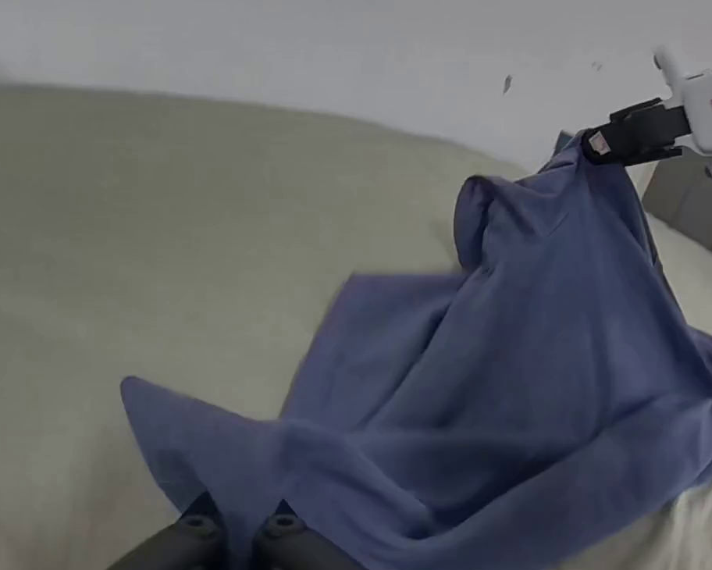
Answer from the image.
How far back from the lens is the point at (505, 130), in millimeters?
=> Roughly 1113 mm from the viewpoint.
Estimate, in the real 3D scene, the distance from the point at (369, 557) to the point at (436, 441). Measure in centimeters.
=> The distance is about 7.7 cm.
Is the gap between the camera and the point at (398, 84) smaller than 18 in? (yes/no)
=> no
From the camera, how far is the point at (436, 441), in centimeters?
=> Looks like 22.7 cm.
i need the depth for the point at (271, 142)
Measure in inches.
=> Maybe 24.2 in.
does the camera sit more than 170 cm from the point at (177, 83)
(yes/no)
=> no
